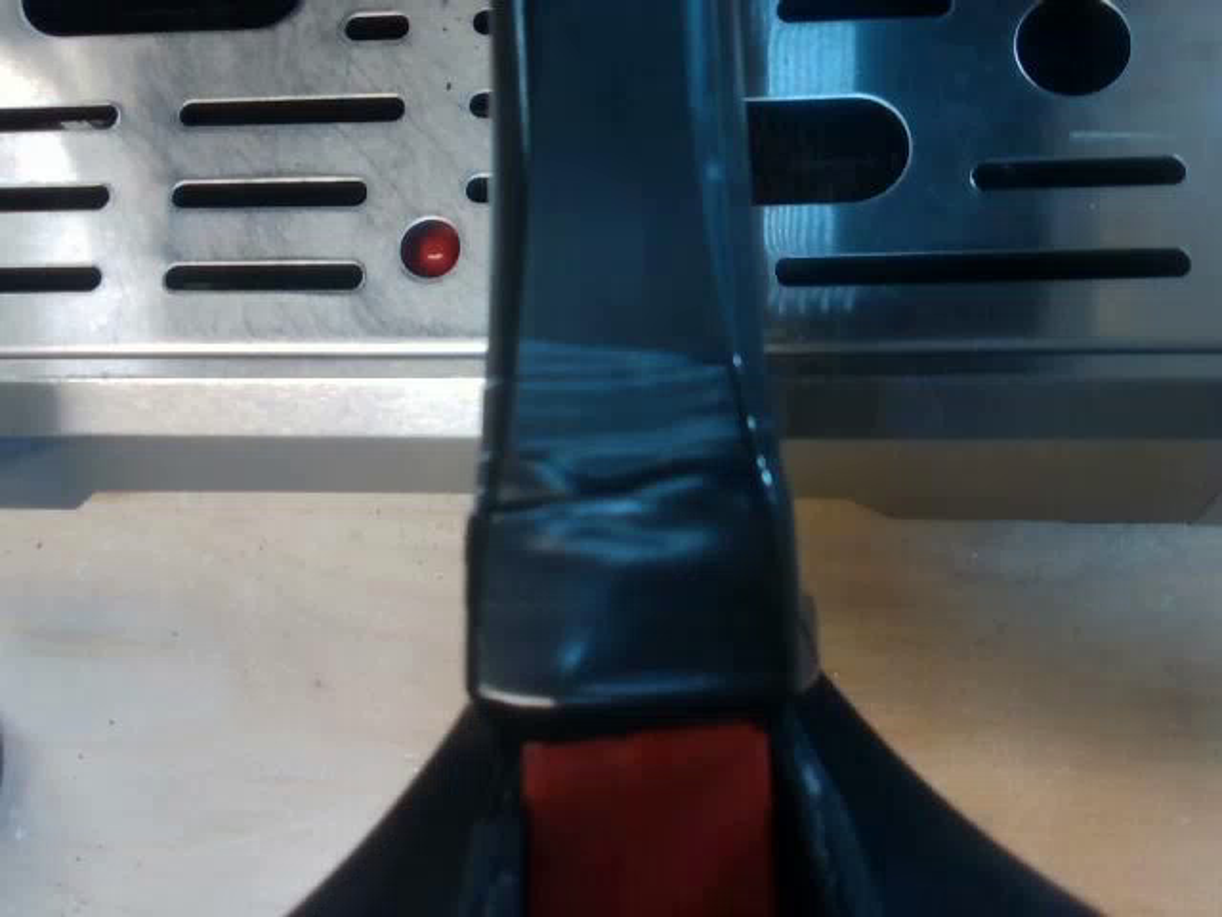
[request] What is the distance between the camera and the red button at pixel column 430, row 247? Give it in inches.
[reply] 8.2 inches
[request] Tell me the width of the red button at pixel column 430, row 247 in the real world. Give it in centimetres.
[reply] 1.1 centimetres
